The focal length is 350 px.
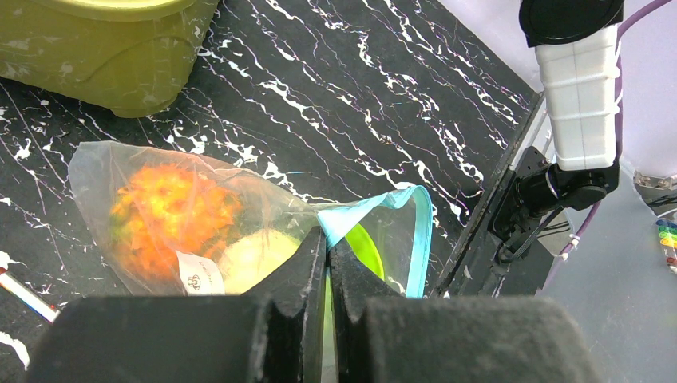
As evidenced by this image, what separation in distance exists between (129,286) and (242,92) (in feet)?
0.807

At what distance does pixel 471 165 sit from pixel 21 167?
0.535m

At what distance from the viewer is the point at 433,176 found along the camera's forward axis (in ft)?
1.584

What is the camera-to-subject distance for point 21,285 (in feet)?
0.902

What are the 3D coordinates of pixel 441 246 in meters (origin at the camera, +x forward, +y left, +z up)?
(0.448, -0.141, -0.067)

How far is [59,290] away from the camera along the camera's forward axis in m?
0.287

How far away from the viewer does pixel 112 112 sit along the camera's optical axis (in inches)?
13.92

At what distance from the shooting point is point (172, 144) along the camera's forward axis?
0.364m

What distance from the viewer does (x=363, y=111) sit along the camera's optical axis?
1.569 ft

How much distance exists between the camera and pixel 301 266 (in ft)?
0.333

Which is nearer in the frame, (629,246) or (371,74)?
(371,74)

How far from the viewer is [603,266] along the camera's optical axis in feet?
1.811

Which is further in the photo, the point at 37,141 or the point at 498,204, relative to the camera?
the point at 498,204

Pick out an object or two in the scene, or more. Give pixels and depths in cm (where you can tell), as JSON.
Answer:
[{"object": "pale cabbage", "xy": [255, 255]}, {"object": "orange pineapple", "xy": [172, 211], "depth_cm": 24.0}]

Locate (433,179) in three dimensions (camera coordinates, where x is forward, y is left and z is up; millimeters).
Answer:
(481, -140, 22)

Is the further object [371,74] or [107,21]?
[371,74]

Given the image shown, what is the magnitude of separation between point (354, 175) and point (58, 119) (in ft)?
1.041

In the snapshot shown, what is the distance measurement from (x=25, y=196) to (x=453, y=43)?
2.088ft
